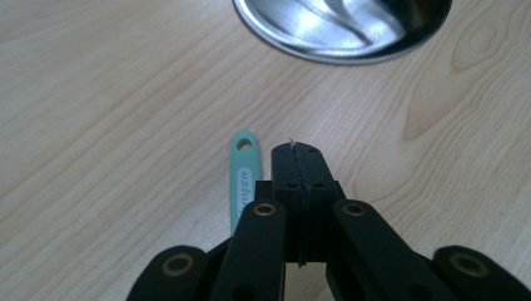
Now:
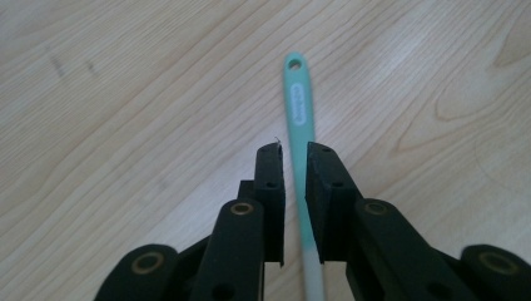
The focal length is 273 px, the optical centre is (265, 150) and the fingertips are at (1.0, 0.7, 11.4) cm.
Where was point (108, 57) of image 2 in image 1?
out of view
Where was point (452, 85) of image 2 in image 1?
[367, 163]
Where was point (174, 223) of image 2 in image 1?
out of view
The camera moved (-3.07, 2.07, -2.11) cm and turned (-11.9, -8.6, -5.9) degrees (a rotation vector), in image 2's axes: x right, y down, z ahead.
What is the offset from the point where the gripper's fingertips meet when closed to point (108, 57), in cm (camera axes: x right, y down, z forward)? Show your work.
Same point in image 1: out of view, so can't triangulate
Depth ≈ 18.6 cm
Right of the camera ≈ -10.8 cm
Down from the camera ≈ -6.5 cm
Offset = (right, down, depth) − fingertips = (-10.8, -6.5, 18.6) − (1.0, 0.7, 11.4) = (-11.8, -7.2, 7.2) cm
Between the fingers? no
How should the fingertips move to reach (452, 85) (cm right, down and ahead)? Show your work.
Same point in image 1: (367, 163)
Lens distortion: small
With the camera's turn undone = (367, 163) rotated by (11.9, 8.6, 5.9) degrees = (419, 118)
Shift in x = 419 − 452 = -33 px
Pixels from centre = 419 − 265 = 154 px
Depth = (focal length × move right − pixels from centre × move ahead) / shift = (273 × (-3.07) − 154 × (-2.11)) / (-33) = (-838.11 − (-324.94)) / (-33) = -513.17 / (-33) = 15.6 cm
Right of the camera = (x − centre x) × depth / focal length = (452 − 265) × 15.6 / 273 = 10.7 cm
Down from the camera = (y − centre y) × depth / focal length = (85 − 150) × 15.6 / 273 = -3.7 cm
Offset = (right, down, depth) − fingertips = (10.7, -3.7, 15.6) − (1.0, 0.7, 11.4) = (9.7, -4.4, 4.2) cm
Between the fingers? no
